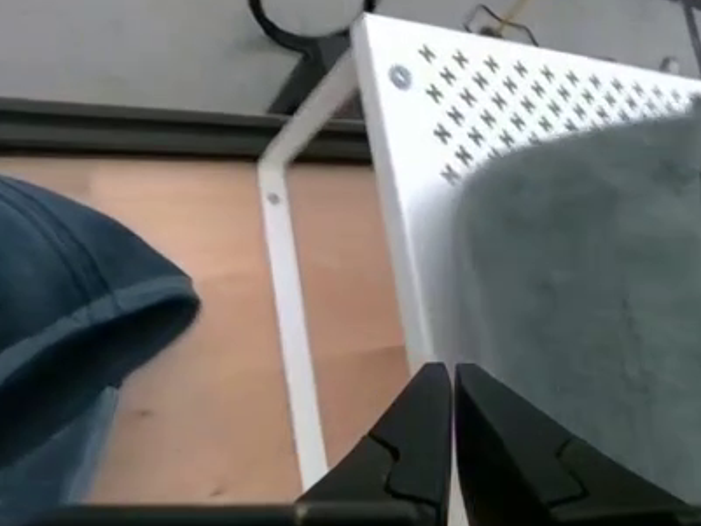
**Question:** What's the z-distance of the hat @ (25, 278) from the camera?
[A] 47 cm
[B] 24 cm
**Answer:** [B]

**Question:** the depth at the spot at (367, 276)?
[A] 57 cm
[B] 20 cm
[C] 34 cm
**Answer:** [C]

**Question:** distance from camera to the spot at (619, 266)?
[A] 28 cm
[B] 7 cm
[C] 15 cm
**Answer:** [C]

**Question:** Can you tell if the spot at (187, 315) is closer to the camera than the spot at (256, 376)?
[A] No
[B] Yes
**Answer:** [B]

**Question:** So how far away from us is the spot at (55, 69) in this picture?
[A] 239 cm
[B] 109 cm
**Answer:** [B]

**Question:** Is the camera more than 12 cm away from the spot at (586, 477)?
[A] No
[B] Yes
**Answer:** [A]

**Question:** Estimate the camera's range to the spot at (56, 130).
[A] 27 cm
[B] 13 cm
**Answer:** [A]

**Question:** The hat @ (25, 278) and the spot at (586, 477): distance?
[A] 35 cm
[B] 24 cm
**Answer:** [B]

